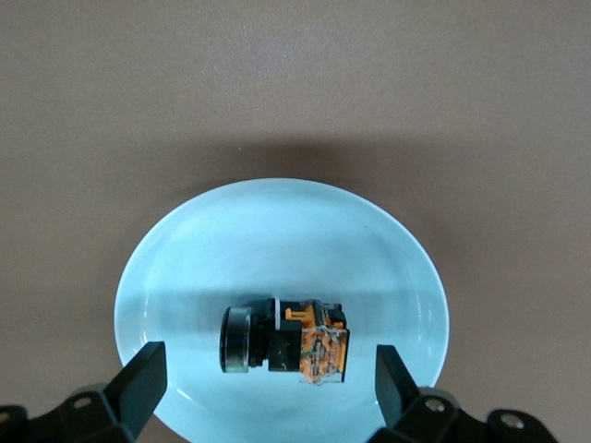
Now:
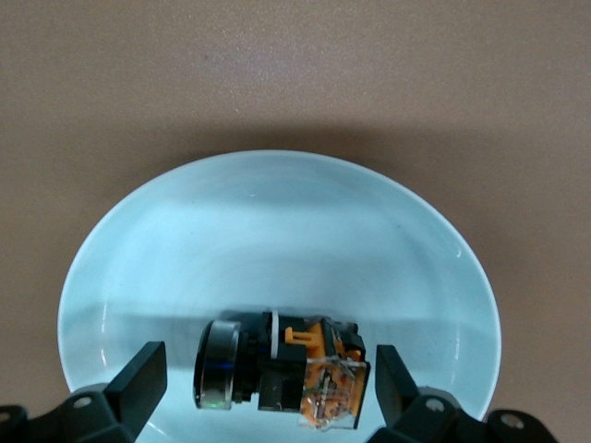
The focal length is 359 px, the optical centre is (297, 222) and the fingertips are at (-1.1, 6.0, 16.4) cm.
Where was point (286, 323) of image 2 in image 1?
[286, 305]
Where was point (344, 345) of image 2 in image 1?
[331, 319]
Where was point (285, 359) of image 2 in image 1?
[286, 329]
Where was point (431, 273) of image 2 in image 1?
[393, 260]
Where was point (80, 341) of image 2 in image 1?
[130, 325]
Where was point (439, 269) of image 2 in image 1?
[399, 257]
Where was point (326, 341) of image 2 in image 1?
[316, 316]
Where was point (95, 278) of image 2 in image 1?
[139, 279]
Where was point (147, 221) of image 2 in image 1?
[177, 233]
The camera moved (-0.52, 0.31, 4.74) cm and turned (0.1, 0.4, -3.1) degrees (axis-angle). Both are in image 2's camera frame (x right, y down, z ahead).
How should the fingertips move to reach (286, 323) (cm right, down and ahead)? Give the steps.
Match in image 1: (286, 305)
Lens distortion: small, but the parallax is too slight for a reliable depth
Estimated depth ≈ 15.6 cm
Right of the camera = (x - centre x) × depth / focal length = (286 - 297) × 15.6 / 359 = -0.5 cm
Down from the camera = (y - centre y) × depth / focal length = (323 - 222) × 15.6 / 359 = 4.4 cm
Offset = (right, down, depth) - fingertips = (-0.5, 4.4, 15.6) - (-1.1, 6.0, 16.4) = (0.6, -1.6, -0.8) cm
Between the fingers? maybe
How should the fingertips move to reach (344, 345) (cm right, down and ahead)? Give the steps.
Match in image 1: (331, 319)
Lens distortion: small
With the camera's turn undone = (331, 319) rotated by (-0.1, -0.4, 3.1) degrees = (323, 321)
Shift in y = 321 - 345 = -24 px
Pixels from centre = 321 - 222 = 99 px
Depth = (focal length × move down - pixels from centre × move ahead) / shift = (359 × 0.31 - 99 × 4.74) / (-24) = (111.29 - 469.26) / (-24) = -357.97 / (-24) = 14.9 cm
Right of the camera = (x - centre x) × depth / focal length = (344 - 297) × 14.9 / 359 = 2.0 cm
Down from the camera = (y - centre y) × depth / focal length = (345 - 222) × 14.9 / 359 = 5.1 cm
Offset = (right, down, depth) - fingertips = (2.0, 5.1, 14.9) - (-1.1, 6.0, 16.4) = (3.1, -0.9, -1.5) cm
Between the fingers? maybe
